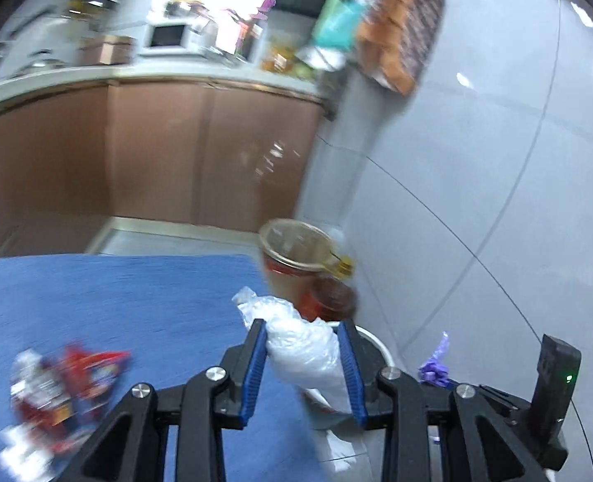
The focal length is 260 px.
1. How far apart, point to point, are the spot at column 99, row 307 and the spot at column 218, row 52 (m)?
Estimated: 1.366m.
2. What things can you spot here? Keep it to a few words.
Gripper, crumpled plastic, wrappers, blue cloth, containers, cabinets, counter, tiled wall
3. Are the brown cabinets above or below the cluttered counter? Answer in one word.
Below
4. I need to know which of the blue-towelled table at pixel column 141, row 294 and the spot at column 421, row 286 is farther from the camera.
The spot at column 421, row 286.
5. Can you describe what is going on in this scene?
A black gripper with blue pads is holding a crumpled piece of clear or white plastic near the edge of a blue cloth-covered surface. Some shiny, crumpled wrappers lie on the blue cloth, and bins or containers stand on the floor beyond it. In the background are brown cabinets with a cluttered counter on top and a wall of large grey tiles.
